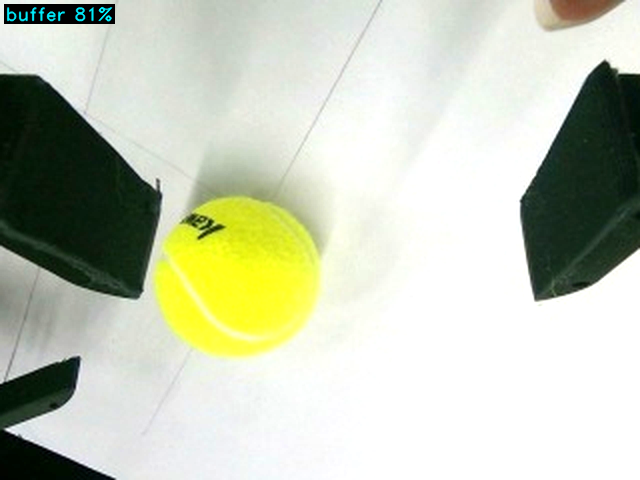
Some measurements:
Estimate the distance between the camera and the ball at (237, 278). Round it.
0.15 m
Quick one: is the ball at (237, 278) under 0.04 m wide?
no
